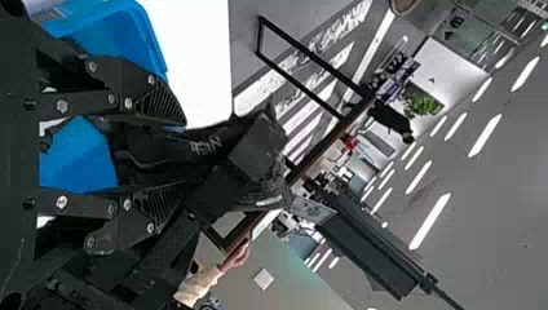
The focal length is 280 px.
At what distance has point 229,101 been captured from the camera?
0.736m

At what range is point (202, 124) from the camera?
706 mm

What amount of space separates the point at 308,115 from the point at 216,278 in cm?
366.4

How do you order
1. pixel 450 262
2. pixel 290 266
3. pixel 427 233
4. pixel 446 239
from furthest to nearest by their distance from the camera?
pixel 427 233
pixel 446 239
pixel 450 262
pixel 290 266

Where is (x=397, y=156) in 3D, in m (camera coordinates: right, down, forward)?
(4.188, 0.100, 9.494)

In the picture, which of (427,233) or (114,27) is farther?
(427,233)

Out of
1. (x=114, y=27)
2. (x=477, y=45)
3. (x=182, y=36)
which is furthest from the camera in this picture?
(x=477, y=45)

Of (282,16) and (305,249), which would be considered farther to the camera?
(305,249)

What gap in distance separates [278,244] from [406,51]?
8.148 metres

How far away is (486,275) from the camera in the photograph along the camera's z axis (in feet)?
8.902

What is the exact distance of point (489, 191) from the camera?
12.571 ft

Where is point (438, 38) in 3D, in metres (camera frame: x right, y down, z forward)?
(5.128, -3.624, 8.646)

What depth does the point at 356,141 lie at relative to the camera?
5.407 feet

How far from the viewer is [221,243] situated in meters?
1.197

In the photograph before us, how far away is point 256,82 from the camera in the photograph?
2456mm

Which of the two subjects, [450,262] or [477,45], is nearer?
[450,262]

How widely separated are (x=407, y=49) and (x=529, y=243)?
7.316 meters

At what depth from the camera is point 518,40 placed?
320.21 inches

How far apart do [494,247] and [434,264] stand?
868mm

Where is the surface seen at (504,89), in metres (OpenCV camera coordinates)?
(5.462, -1.527, 6.566)

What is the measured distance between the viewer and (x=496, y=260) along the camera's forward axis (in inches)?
108.09

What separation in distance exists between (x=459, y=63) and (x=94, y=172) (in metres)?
10.374

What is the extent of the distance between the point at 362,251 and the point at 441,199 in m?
3.940
